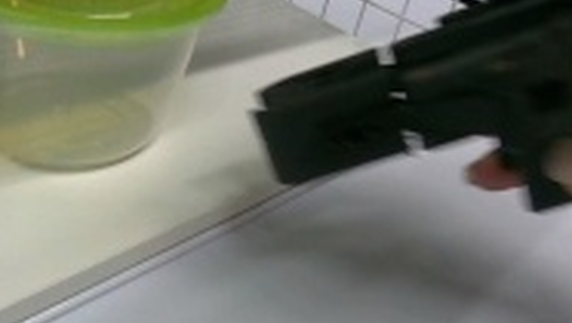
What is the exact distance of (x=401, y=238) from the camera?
27.6 centimetres

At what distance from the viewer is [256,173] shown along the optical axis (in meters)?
0.263

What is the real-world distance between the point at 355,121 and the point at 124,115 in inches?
3.23

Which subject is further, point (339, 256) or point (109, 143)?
point (339, 256)

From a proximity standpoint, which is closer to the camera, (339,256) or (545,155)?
(545,155)

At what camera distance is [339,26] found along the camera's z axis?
0.437m

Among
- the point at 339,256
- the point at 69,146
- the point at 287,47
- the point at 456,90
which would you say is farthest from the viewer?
the point at 287,47

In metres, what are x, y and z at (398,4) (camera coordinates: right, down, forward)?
(0.081, -0.114, 0.510)

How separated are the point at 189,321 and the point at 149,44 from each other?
0.088m

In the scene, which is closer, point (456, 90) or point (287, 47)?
point (456, 90)

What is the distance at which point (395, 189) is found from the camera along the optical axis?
0.306m

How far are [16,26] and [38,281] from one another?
0.072m

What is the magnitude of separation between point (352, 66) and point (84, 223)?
0.320 ft

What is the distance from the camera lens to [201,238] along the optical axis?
0.238m

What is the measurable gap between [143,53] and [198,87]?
0.318 feet

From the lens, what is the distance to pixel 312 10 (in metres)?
0.438

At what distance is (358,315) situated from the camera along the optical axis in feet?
0.758

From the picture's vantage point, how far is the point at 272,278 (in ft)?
0.772

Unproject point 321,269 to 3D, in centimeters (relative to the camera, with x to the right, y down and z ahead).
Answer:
(1.3, 4.0, 24.7)

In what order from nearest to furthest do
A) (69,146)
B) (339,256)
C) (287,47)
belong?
(69,146)
(339,256)
(287,47)

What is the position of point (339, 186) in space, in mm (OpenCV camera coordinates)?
(23, 11, 296)

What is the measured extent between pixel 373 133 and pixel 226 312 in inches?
3.01

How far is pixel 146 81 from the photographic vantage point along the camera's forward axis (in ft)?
0.722
